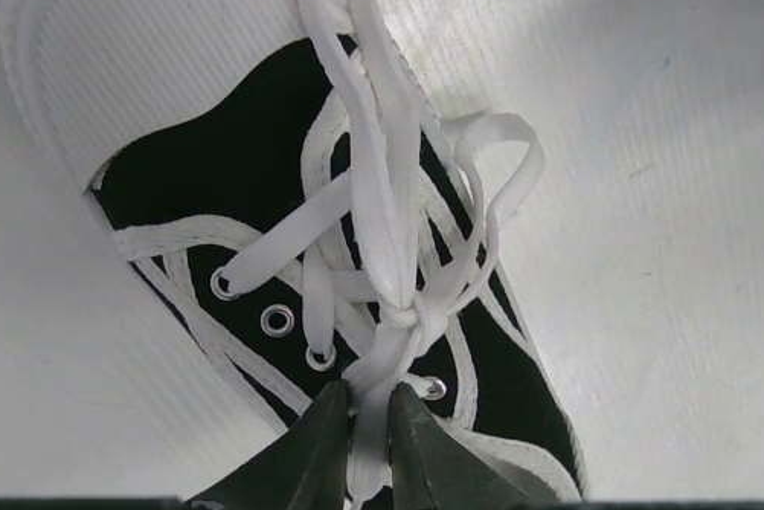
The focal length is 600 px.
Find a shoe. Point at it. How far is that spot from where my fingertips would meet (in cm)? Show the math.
Where the fingertips would meet: at (368, 396), depth ≈ 14.9 cm
Shoe: at (229, 96), depth ≈ 14.3 cm
Ahead = object depth - fingertip depth = 14.3 - 14.9 = -0.6 cm
Right of the fingertips ≈ -3.3 cm
Down from the fingertips ≈ -7.2 cm
Total distance = sqrt(ahead^2 + right^2 + down^2) = sqrt((-0.6)^2 + (-3.3)^2 + (-7.2)^2) = 7.9 cm
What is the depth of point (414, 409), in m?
0.12
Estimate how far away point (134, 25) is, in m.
0.13
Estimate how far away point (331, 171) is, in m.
0.15
